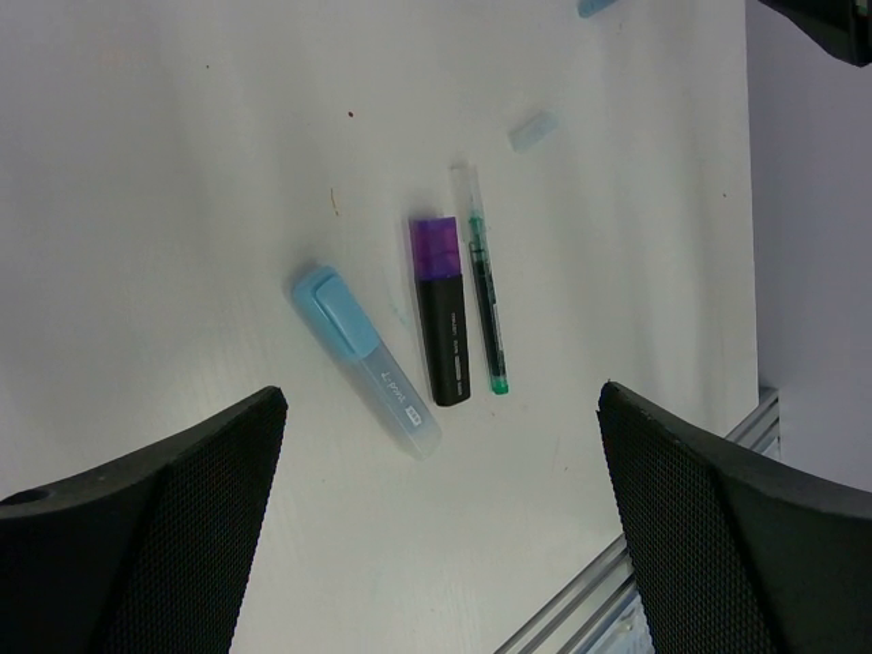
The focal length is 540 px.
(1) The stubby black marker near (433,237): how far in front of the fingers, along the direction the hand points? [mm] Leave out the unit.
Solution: 139
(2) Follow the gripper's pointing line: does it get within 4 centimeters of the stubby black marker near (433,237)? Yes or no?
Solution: no
